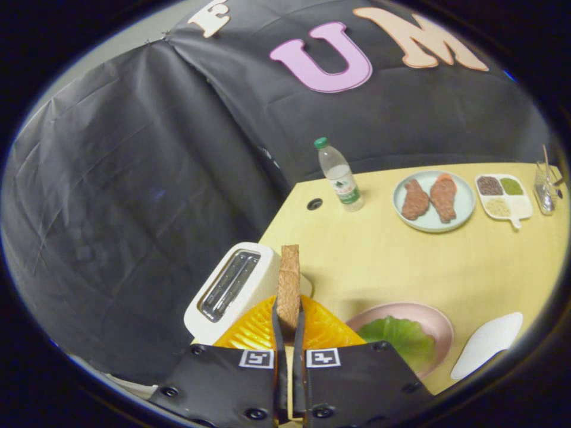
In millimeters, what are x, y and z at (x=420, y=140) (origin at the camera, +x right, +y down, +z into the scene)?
(419, -270, 460)

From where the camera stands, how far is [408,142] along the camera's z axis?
0.493 meters

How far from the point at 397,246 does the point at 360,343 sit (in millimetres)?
336

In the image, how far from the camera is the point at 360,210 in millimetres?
486

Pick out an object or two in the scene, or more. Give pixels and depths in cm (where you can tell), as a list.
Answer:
- greens (403, 337)
- toaster (229, 289): 26.0 cm
- bread slice (288, 285): 11.8 cm

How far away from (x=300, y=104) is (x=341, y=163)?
13.75 inches

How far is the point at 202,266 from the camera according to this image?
667 mm

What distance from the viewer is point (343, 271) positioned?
369mm

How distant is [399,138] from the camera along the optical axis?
19.72 inches

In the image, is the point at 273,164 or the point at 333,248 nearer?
the point at 333,248

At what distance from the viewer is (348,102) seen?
1.608ft

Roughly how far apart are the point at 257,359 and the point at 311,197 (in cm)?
62.3

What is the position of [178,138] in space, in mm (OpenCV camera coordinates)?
(-408, -336, 612)

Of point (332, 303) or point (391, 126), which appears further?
point (391, 126)

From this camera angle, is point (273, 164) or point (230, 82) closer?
point (230, 82)

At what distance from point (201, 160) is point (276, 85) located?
42.8cm

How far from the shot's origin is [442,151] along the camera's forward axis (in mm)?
435

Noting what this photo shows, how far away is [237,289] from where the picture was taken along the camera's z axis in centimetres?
25.5
